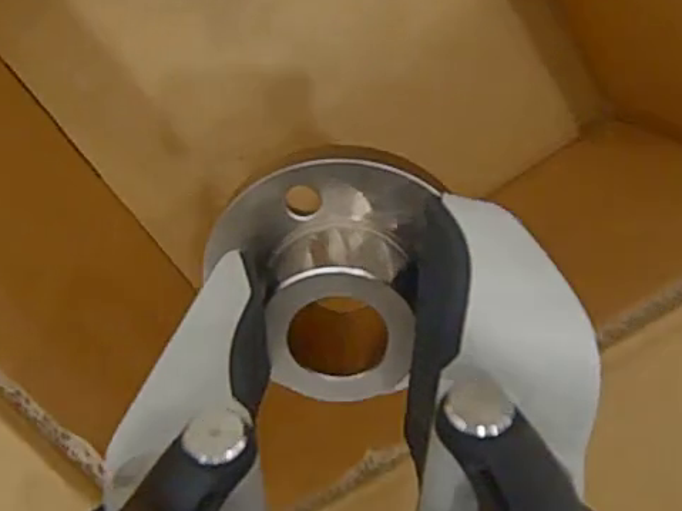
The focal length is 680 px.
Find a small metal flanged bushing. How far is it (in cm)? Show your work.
Location: (332, 232)
Edges: (293, 389), (334, 157)
Size in pixels = sqrt((334 - 293)**2 + (389 - 157)**2) = 236 px
Physical size ~ 4.4 cm
Depth = focal length * physical size / size in pixels = 680 * 4.4 / 236 = 12.7 cm
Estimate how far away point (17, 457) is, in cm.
19.4
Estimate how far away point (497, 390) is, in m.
0.09
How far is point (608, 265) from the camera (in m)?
0.22
